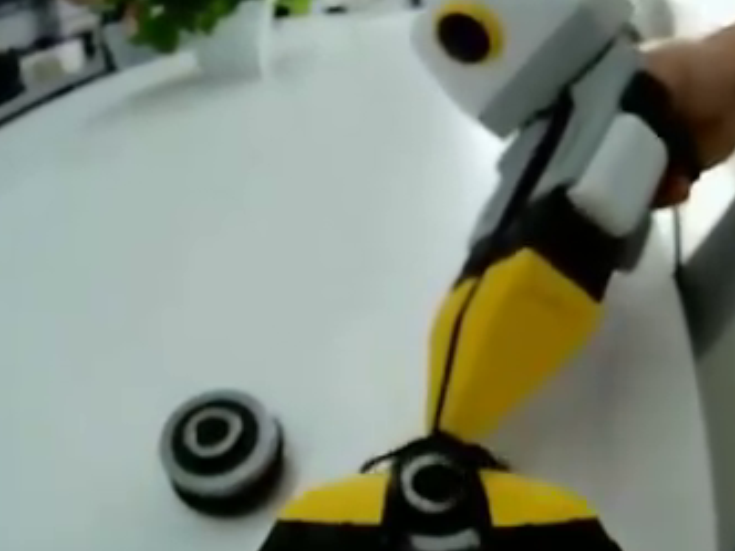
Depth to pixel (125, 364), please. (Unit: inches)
Approx. 7.8in.

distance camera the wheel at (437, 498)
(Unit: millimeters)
Approx. 120mm.

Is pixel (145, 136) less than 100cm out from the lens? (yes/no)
Yes.

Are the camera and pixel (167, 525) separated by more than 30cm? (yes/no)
No.

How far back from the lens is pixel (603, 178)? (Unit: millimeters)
Approx. 108mm.

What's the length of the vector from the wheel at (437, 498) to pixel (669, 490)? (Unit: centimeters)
Approx. 8.2cm.

